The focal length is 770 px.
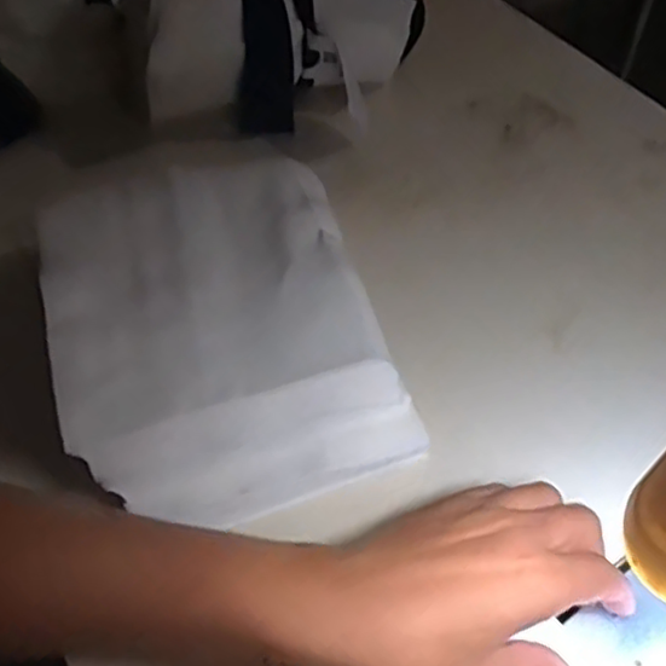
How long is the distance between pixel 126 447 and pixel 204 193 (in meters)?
0.16

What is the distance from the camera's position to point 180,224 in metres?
0.43

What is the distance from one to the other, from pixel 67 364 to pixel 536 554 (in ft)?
0.77

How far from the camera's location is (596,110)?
1.899ft

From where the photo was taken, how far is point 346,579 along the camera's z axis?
29.0 centimetres

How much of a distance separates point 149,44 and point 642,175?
14.05 inches

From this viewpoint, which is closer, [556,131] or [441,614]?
[441,614]

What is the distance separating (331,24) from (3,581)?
1.322 feet

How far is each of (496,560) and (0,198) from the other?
412mm

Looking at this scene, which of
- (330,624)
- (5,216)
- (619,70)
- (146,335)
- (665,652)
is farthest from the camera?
(619,70)

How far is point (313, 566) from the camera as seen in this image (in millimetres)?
294

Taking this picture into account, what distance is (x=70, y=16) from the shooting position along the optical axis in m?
0.55

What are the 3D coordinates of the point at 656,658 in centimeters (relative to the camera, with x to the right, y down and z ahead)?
(14.5, 14.6, 34.0)

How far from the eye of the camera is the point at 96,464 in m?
0.35

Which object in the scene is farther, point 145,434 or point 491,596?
point 145,434

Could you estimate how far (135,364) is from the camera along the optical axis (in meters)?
0.38

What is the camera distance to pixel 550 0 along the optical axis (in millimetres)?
903

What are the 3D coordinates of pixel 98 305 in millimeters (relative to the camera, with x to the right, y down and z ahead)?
(-120, -15, 406)

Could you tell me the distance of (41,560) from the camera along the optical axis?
30.5 centimetres

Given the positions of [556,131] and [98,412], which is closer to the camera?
[98,412]

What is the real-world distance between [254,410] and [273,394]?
0.038ft

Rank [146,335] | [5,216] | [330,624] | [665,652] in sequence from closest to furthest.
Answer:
[330,624]
[665,652]
[146,335]
[5,216]

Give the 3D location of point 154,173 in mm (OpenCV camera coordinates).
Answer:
(-107, -96, 469)
